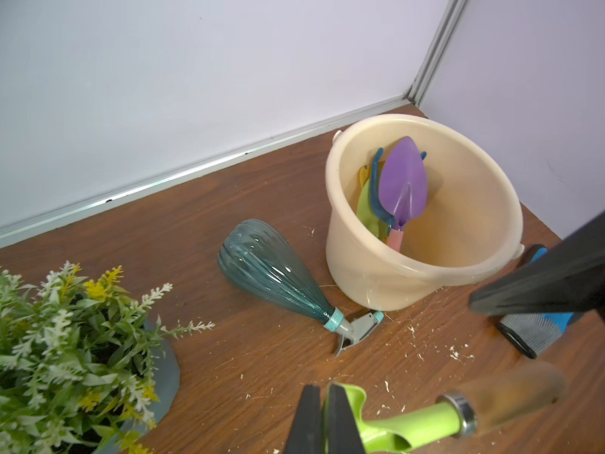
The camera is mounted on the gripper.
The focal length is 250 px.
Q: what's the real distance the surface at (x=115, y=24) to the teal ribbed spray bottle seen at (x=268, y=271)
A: 0.321 meters.
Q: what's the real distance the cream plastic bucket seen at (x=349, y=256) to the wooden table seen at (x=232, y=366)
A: 0.202 meters.
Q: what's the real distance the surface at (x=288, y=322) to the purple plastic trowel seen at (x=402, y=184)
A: 0.237 meters.
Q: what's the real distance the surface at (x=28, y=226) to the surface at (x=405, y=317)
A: 0.572 meters.
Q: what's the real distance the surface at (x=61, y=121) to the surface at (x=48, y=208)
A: 0.142 meters.
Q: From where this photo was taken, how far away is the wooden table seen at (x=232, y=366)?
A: 0.327 meters.
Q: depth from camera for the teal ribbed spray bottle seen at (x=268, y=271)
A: 0.327 meters.
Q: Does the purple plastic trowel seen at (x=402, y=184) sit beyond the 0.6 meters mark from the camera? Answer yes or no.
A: No.
